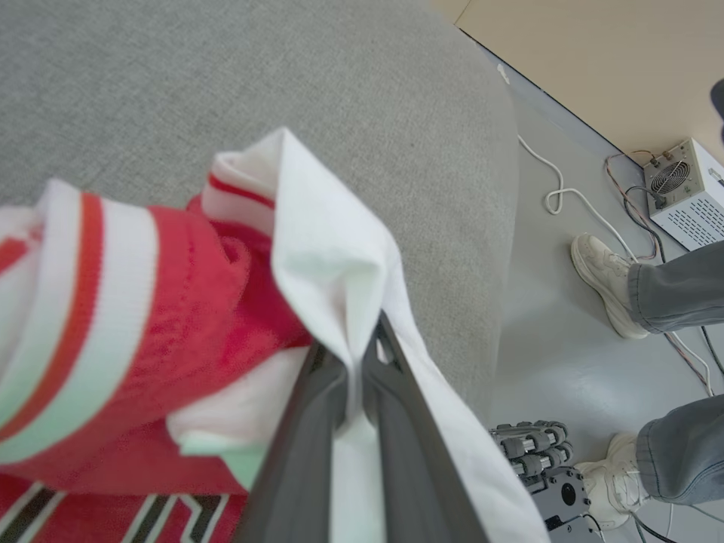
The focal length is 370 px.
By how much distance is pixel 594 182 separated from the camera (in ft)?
3.12

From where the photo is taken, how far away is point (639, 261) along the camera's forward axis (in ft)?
3.01

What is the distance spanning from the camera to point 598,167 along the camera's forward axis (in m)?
0.99

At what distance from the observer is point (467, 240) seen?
0.22 m

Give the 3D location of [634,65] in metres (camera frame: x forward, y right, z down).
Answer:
(0.881, 0.656, -0.495)

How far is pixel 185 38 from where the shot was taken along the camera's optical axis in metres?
0.16

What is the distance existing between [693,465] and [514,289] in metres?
0.35

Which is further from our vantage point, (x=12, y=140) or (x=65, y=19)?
(x=65, y=19)

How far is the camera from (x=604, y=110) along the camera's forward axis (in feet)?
3.25

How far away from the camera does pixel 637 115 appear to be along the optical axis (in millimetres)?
983

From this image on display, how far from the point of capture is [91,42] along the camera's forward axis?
138 mm

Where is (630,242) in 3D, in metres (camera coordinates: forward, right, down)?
(0.932, 0.663, -0.072)

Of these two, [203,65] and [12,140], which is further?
[203,65]

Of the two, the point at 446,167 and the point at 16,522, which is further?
the point at 446,167

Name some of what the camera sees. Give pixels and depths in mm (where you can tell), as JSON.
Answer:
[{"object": "garment", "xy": [188, 302]}, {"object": "white fan box", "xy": [693, 192], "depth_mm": 936}]

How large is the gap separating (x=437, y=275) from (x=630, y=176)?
3.759 feet

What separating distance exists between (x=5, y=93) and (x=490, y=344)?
0.24 metres

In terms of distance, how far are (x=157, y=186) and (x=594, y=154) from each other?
3.785 ft
